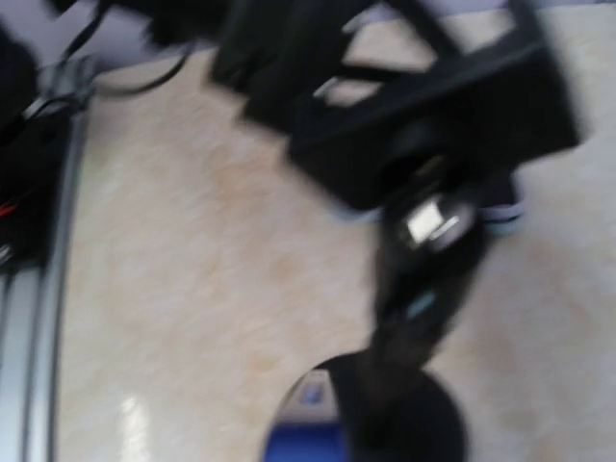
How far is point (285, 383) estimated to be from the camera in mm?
299

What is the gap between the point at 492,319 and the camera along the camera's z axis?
0.32 metres

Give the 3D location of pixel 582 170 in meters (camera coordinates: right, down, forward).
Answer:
(0.246, -0.053, 0.396)

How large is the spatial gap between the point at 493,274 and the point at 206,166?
253 millimetres

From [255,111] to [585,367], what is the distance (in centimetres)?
27.6

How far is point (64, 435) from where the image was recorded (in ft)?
0.92

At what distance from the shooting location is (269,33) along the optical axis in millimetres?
150

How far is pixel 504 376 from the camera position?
29.1cm

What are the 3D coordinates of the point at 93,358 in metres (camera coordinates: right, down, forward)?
(-0.143, 0.087, 0.314)

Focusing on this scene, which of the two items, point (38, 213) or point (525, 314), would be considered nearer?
point (525, 314)

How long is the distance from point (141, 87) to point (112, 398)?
344mm

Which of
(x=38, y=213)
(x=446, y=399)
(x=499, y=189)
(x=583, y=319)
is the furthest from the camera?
(x=38, y=213)

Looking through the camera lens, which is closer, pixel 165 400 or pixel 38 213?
pixel 165 400

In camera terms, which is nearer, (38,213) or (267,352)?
(267,352)

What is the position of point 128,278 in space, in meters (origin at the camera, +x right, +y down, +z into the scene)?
(-0.131, 0.035, 0.354)

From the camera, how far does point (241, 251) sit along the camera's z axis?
36.4cm

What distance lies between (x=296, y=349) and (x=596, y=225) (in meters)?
0.26

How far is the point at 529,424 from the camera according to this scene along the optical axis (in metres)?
0.27

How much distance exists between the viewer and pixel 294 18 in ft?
0.44

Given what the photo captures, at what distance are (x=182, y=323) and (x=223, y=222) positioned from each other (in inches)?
3.57

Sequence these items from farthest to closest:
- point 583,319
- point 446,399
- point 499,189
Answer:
point 499,189
point 583,319
point 446,399

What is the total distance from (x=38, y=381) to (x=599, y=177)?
1.551ft

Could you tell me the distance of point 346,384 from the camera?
11.36 inches
